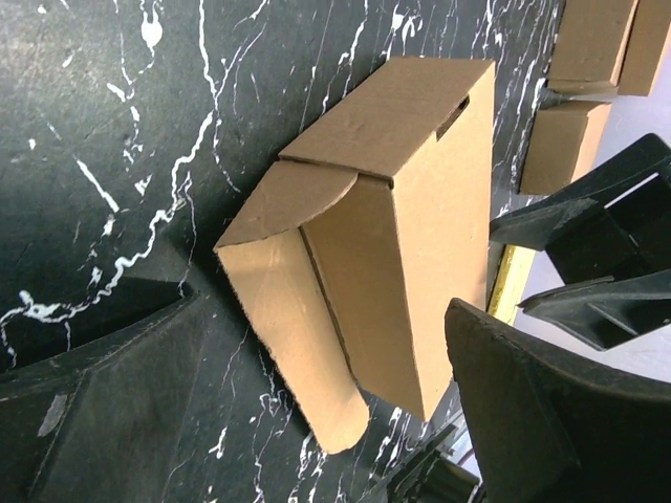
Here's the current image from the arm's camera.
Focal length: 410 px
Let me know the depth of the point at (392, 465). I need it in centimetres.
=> 41.0
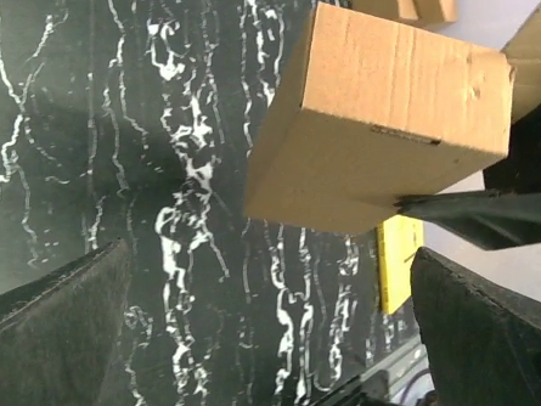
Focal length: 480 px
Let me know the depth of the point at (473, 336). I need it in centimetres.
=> 10.1
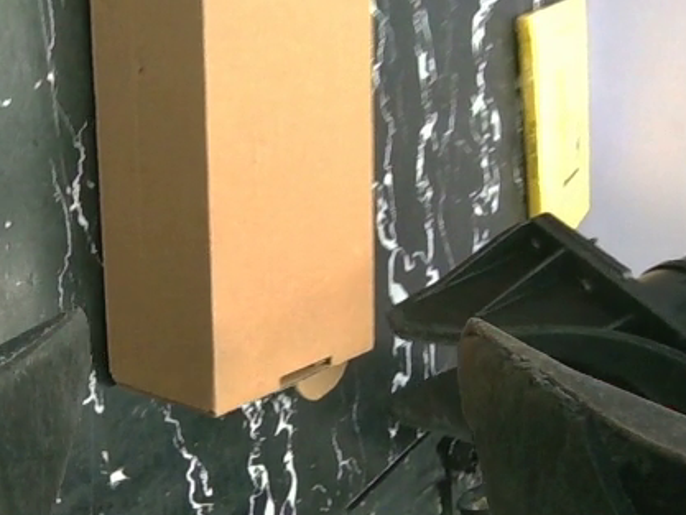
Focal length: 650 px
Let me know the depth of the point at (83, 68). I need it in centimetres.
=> 20.2
